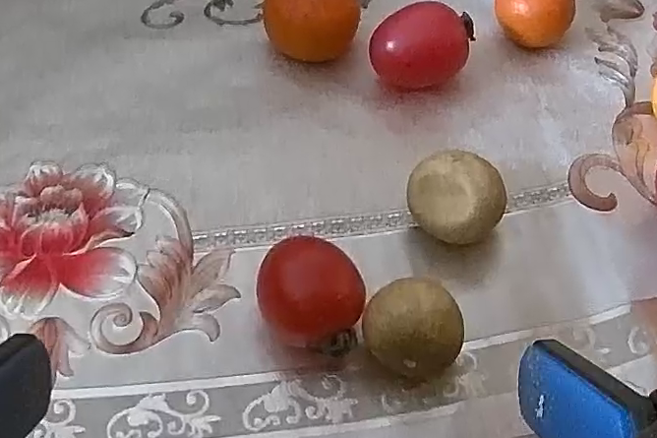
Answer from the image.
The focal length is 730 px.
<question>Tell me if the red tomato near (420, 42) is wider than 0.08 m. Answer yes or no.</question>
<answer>no</answer>
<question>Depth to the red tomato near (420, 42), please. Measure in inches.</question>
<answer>about 9 in</answer>
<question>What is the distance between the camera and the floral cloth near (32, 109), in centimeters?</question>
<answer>about 25 cm</answer>
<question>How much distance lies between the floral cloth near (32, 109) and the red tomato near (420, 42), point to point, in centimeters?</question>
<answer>about 14 cm</answer>
